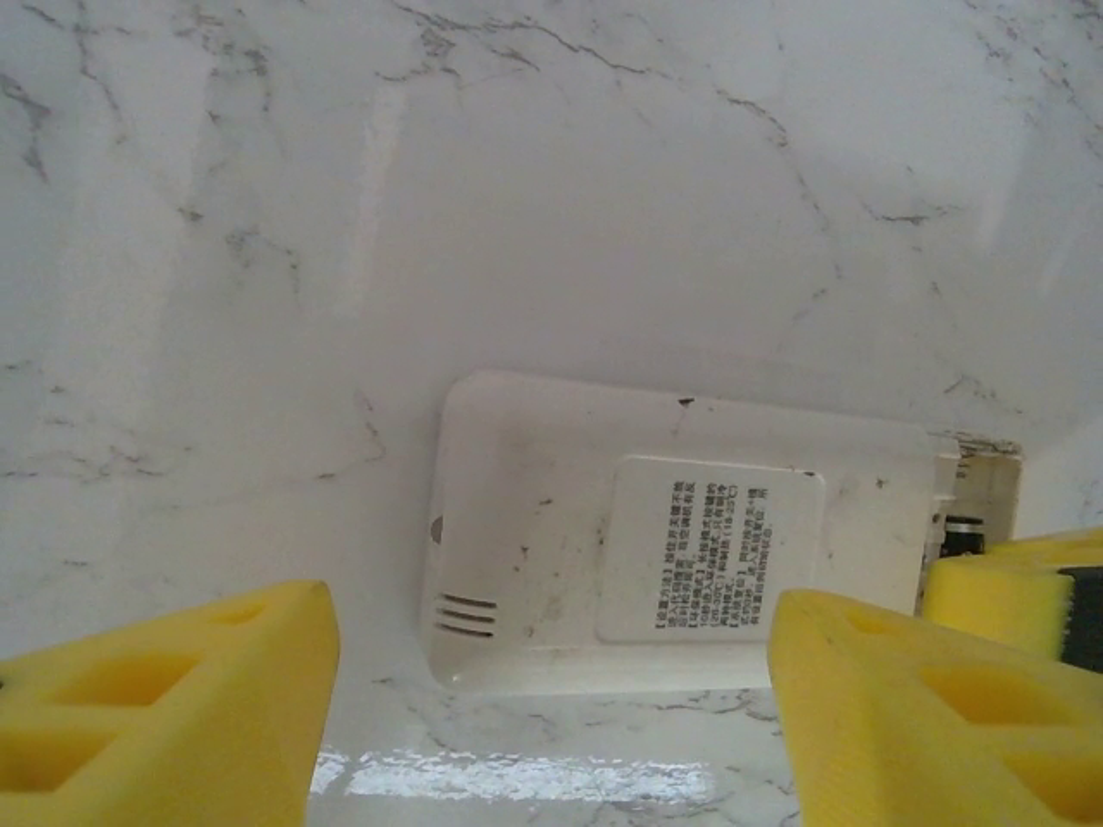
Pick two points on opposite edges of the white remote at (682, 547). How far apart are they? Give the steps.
True size ≈ 5.2 cm
Opposite edges: (665, 691), (700, 398)
Apparent size = √((700 - 665)² + (691 - 398)²) = 295 px
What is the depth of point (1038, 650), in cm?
9.9
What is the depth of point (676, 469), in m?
0.114
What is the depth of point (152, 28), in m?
0.103
